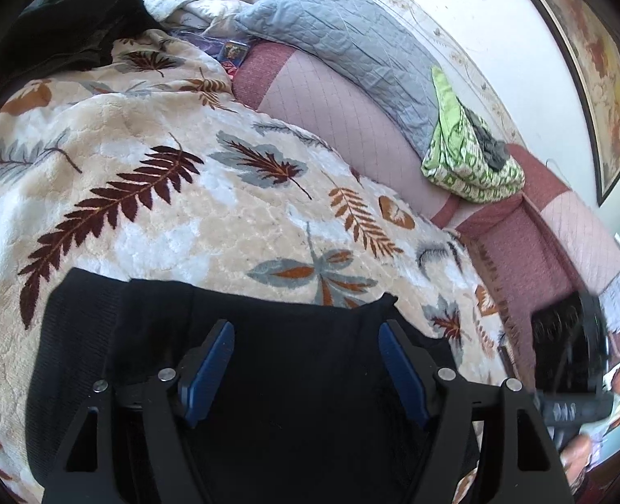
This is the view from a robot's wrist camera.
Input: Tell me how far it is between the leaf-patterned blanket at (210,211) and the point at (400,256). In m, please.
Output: 0.309
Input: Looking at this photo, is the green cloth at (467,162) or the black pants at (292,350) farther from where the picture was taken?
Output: green cloth
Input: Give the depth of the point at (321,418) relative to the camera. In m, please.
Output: 0.133
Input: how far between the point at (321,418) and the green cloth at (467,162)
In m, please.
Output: 0.644
